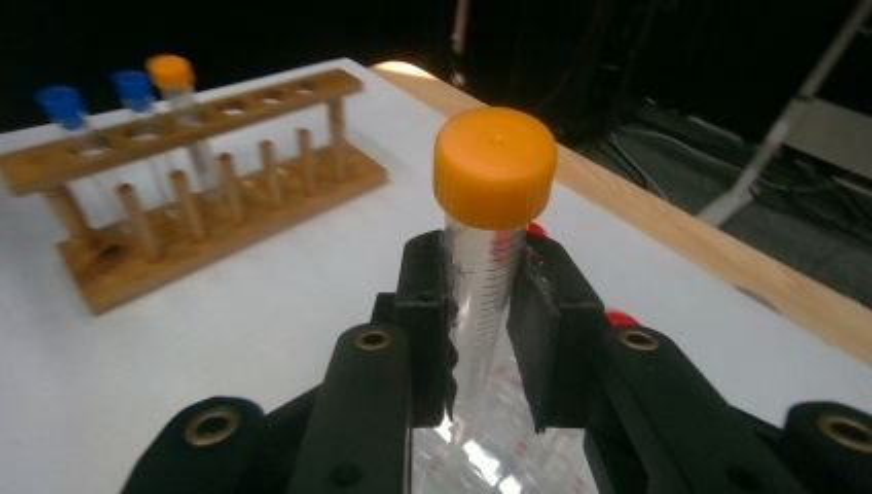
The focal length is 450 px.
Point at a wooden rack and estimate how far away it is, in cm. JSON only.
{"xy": [128, 256], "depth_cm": 30.0}
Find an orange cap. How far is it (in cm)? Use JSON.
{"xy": [494, 159], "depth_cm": 6.0}
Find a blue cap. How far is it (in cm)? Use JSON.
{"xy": [58, 97], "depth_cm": 23.7}
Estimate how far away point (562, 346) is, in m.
0.075
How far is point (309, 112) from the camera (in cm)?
49.4
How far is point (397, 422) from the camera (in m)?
0.054
